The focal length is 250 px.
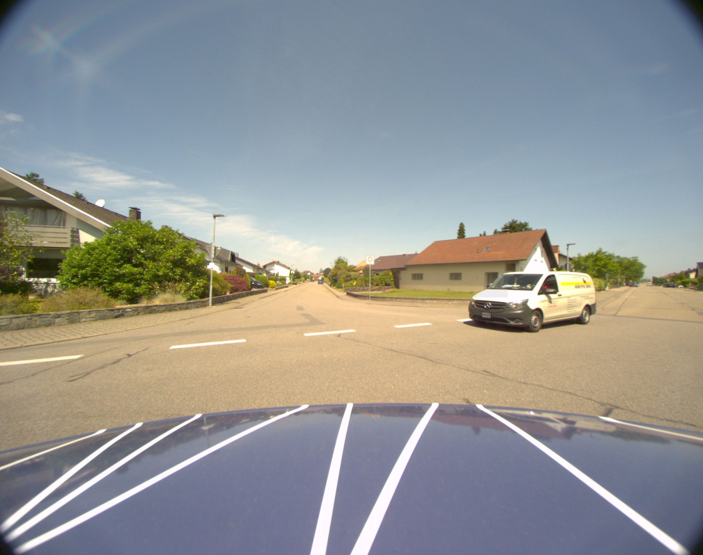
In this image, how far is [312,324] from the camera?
9.02m

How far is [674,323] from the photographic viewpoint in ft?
33.0

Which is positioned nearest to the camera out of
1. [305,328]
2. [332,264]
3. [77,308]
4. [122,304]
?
[305,328]

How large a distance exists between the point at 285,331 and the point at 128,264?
37.3 ft

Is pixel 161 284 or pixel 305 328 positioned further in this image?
pixel 161 284

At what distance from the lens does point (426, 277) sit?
36.5m

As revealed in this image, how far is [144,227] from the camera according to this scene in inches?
576

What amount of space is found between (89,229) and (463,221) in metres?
59.8

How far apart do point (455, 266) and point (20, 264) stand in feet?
117

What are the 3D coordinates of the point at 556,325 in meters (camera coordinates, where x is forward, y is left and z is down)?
(7.84, -6.36, 1.48)

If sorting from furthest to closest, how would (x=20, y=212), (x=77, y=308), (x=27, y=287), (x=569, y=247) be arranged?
1. (x=569, y=247)
2. (x=20, y=212)
3. (x=27, y=287)
4. (x=77, y=308)

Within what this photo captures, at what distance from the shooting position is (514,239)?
30258 millimetres

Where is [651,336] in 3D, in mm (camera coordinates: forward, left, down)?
(7602, -9014, 1765)

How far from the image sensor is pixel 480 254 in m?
29.7

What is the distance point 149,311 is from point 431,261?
30009 millimetres

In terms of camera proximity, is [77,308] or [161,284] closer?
[77,308]

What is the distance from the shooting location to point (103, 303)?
10129 millimetres

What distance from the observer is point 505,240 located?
31.1 metres

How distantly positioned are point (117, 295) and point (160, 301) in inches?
88.7

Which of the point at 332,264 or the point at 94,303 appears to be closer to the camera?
the point at 94,303

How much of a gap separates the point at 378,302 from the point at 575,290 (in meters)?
11.8

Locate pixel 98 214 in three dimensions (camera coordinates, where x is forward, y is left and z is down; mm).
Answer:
(17655, 17768, -4407)

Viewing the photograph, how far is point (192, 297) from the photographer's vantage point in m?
14.5
